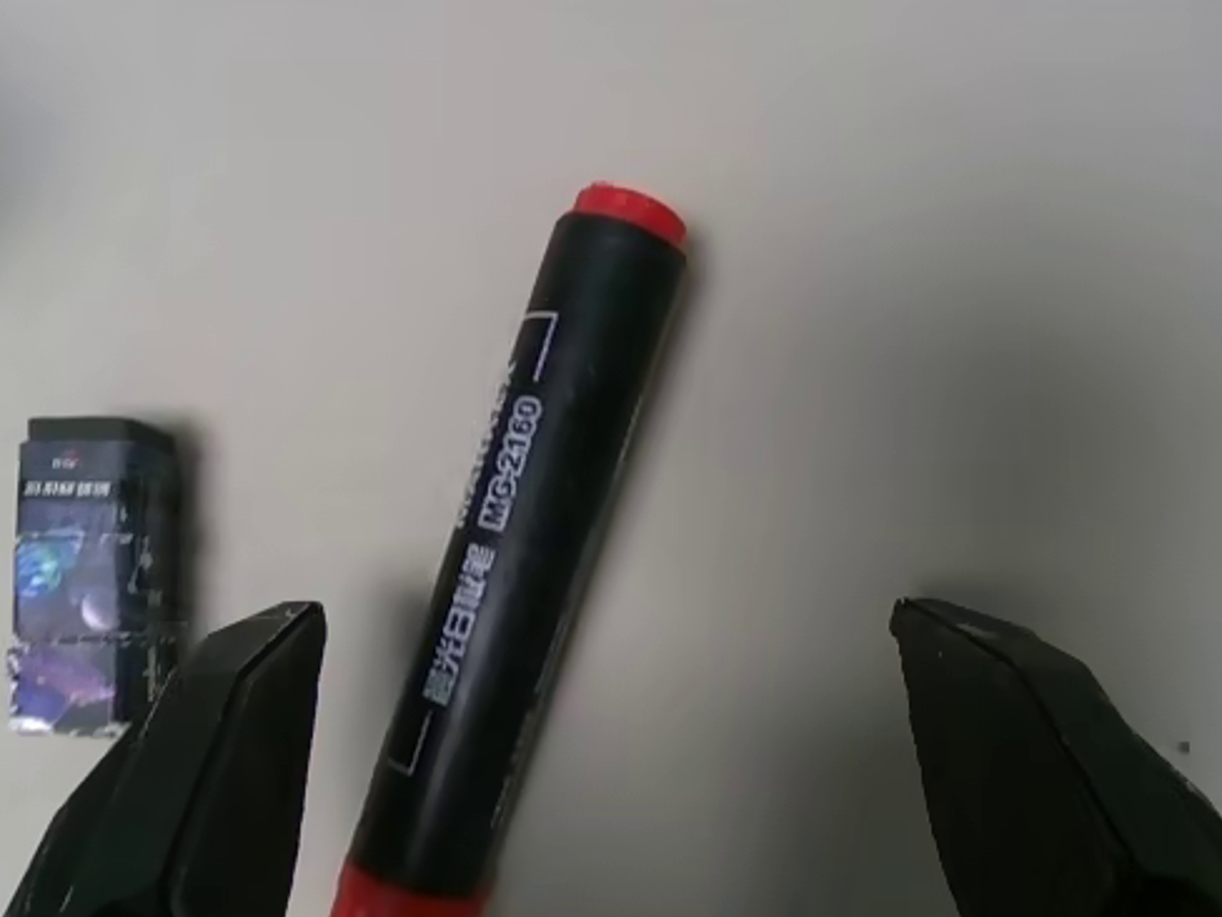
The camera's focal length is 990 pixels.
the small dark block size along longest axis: 4.2 centimetres.
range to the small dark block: 13.0 centimetres.
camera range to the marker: 12.4 centimetres.
